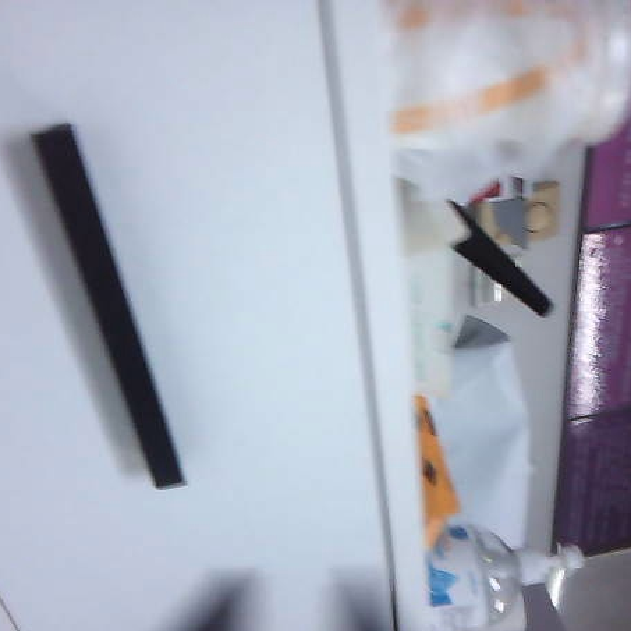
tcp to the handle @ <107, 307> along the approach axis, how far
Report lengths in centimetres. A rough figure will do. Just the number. 14
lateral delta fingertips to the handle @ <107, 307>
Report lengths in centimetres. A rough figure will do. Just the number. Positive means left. 8
